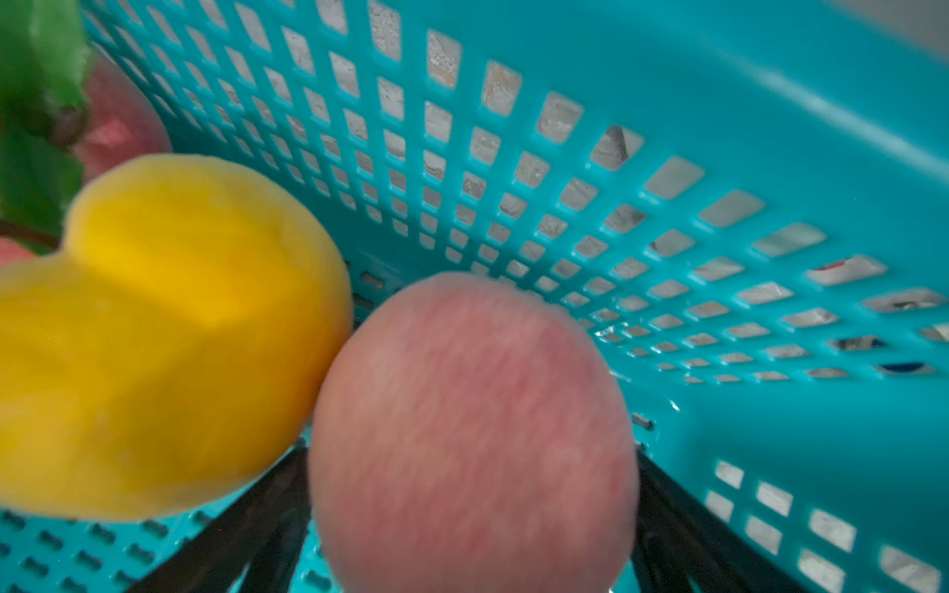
**What left-right and up-down translation of the end effector aligns it with the teal basket at (683, 163), leaving depth alone?
[a] right: 35 mm, up: 80 mm
[b] left: 35 mm, up: 80 mm
[c] right: 35 mm, down: 80 mm
[d] left: 35 mm, down: 80 mm**
a

